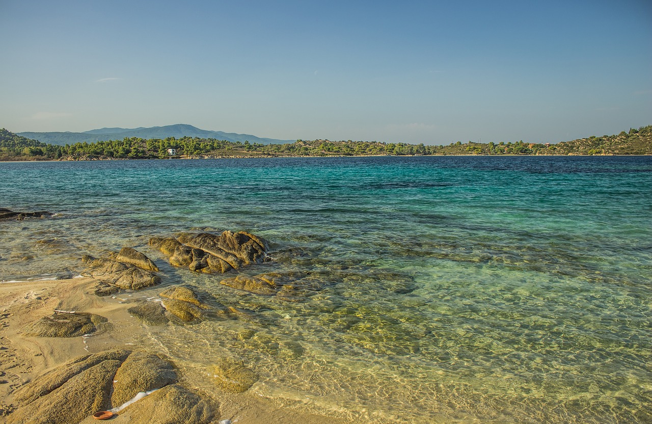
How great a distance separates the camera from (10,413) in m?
4.07

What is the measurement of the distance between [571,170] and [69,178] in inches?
3216

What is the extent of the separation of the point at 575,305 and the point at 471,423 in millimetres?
4791

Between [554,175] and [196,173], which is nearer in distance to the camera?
[554,175]

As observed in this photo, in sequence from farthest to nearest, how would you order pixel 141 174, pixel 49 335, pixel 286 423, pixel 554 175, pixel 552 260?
1. pixel 141 174
2. pixel 554 175
3. pixel 552 260
4. pixel 49 335
5. pixel 286 423

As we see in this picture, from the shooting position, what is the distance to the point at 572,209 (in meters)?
20.1

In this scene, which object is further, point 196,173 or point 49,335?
point 196,173

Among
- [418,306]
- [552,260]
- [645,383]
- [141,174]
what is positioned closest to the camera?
[645,383]

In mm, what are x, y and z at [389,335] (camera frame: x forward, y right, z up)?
(6293, 1113, -2163)

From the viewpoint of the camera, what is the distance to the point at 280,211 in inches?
815

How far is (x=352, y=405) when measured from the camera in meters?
4.46

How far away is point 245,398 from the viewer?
4.50 metres

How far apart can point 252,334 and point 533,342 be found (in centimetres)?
479

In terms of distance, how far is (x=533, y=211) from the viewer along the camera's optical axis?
19797mm

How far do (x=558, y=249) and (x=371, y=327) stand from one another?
8.70m

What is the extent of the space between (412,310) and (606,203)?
21913mm

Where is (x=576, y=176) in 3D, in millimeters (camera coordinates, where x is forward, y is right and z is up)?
(47906, 33442, 4763)

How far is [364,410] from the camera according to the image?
437 centimetres

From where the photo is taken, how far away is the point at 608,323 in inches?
264

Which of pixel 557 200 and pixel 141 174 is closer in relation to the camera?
pixel 557 200

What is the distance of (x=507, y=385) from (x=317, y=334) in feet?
9.84

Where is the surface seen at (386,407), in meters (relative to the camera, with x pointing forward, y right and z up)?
(4.44, 0.75, -2.42)

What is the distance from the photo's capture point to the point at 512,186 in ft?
115
